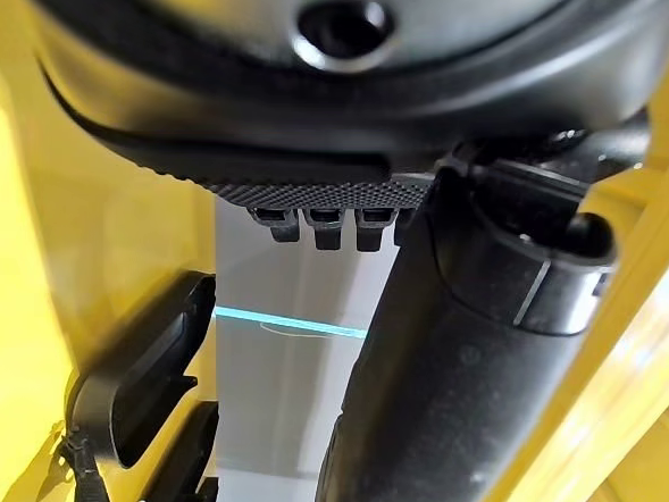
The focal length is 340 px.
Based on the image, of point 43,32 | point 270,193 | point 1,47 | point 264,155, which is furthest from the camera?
point 1,47

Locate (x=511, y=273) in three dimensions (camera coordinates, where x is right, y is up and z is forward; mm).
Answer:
(32, -4, 61)

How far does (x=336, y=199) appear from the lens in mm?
98

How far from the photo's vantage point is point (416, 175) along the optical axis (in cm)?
7.9

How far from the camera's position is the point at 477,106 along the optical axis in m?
0.051

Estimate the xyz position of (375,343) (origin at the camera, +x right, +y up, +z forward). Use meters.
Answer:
(0.010, -0.023, 0.085)

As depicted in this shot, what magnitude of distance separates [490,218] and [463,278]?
12 millimetres

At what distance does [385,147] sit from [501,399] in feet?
0.198

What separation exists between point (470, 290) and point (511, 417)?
1.42 inches

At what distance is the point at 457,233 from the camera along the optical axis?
6.2 centimetres

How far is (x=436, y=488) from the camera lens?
0.082 meters

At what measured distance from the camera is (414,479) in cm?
8.3

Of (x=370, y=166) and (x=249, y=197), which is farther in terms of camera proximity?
(x=249, y=197)

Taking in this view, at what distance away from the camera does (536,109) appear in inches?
1.97

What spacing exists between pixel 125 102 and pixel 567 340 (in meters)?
0.090

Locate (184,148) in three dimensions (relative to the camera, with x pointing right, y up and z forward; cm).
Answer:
(-3.1, 2.1, 7.7)

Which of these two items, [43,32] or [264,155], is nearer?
[43,32]

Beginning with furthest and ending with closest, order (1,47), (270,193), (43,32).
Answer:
1. (1,47)
2. (270,193)
3. (43,32)

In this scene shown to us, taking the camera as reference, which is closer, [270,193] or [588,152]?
[588,152]

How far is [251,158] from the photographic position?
0.076 meters

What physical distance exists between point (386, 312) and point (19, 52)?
0.187 m

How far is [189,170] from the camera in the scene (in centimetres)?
7.9
